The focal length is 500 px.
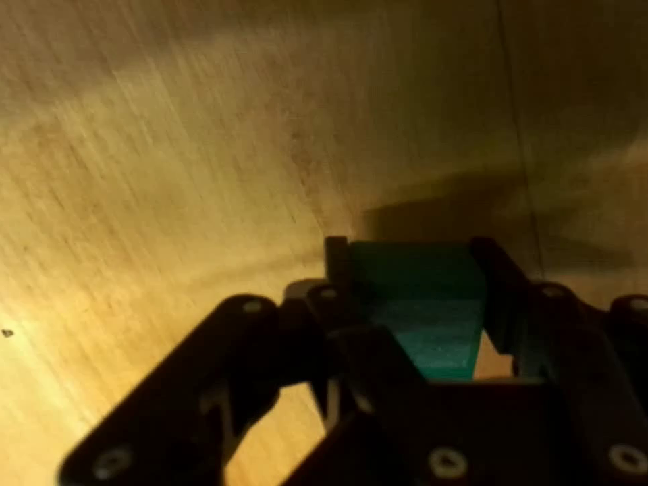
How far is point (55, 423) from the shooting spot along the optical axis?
25.2 centimetres

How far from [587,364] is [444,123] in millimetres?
100

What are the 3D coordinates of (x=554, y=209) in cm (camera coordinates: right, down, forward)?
(8.3, -1.2, 17.8)

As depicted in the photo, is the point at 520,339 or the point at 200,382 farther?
the point at 520,339

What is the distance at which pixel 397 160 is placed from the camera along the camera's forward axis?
0.175 metres

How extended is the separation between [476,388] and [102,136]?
0.510ft

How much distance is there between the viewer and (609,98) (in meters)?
0.160

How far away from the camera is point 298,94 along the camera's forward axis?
0.169 m

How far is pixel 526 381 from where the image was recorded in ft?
0.317

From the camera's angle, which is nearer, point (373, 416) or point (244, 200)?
point (373, 416)

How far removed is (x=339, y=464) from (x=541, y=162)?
13.4 cm

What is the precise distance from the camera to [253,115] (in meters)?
0.173

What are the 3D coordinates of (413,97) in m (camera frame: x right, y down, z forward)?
(0.030, -0.049, 0.166)

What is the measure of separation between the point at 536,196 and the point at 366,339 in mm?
110

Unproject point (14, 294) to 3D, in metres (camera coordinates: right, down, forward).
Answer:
(-0.135, 0.023, 0.217)

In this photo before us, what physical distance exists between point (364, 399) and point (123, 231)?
147 mm

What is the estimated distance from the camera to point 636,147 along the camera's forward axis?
0.544 ft

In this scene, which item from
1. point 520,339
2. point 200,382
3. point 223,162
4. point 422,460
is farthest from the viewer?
point 223,162

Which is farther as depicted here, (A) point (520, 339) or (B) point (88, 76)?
(B) point (88, 76)

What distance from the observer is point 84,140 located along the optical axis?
18.3 centimetres

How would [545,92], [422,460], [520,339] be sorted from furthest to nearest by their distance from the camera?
[545,92], [520,339], [422,460]

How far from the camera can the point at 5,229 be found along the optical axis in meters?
0.203
